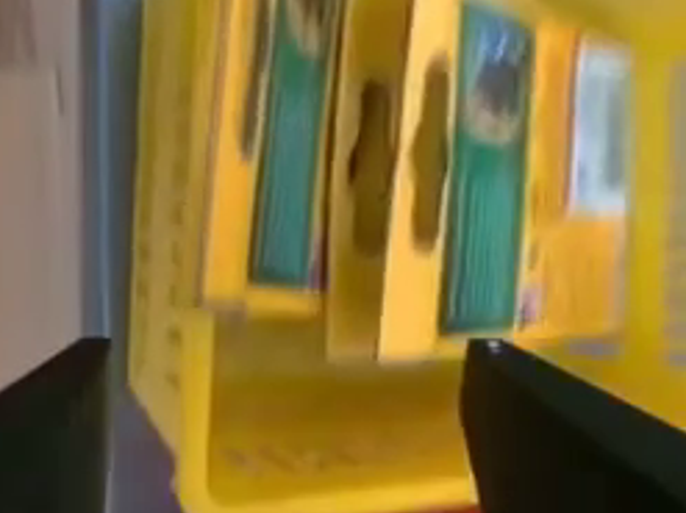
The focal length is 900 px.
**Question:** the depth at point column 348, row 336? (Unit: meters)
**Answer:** 0.158 m

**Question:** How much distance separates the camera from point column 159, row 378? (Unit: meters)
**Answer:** 0.169 m

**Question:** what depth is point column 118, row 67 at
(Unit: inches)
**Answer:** 7.3 in

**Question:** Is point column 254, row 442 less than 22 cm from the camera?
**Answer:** yes

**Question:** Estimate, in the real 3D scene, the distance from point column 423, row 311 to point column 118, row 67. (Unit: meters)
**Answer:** 0.082 m

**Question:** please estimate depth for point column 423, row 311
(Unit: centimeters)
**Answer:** 16.2 cm

